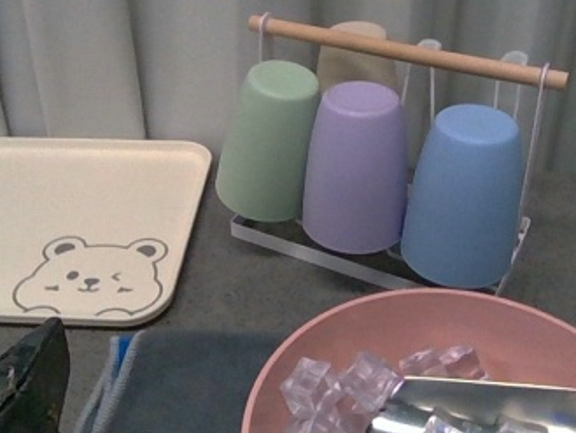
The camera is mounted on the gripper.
Q1. up or down in the image to move the gripper away from the pink bowl at pixel (524, 346)?
A1. Up

Q2. Name the horizontal direction in the image that the pink bowl at pixel (524, 346) should be moved to align with the gripper.
A2. Left

